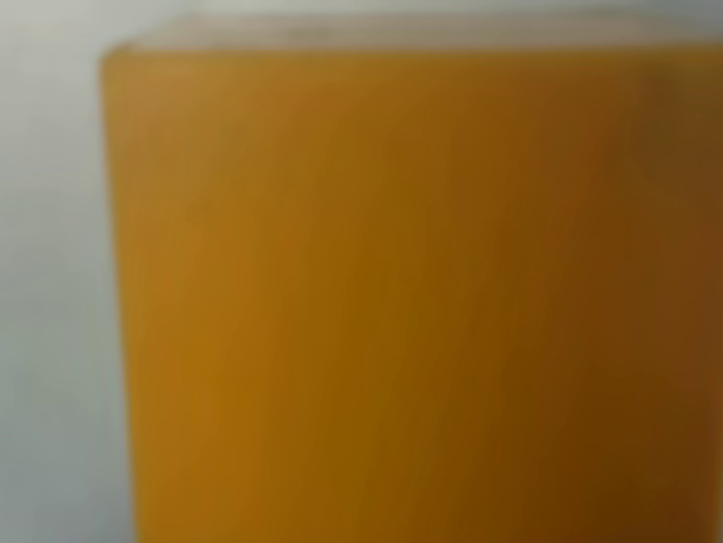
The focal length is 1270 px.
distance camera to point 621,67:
0.084 m
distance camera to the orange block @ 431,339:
0.089 m
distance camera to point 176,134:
0.085 m
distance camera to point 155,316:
0.088 m
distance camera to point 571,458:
0.091 m
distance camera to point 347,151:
0.086 m
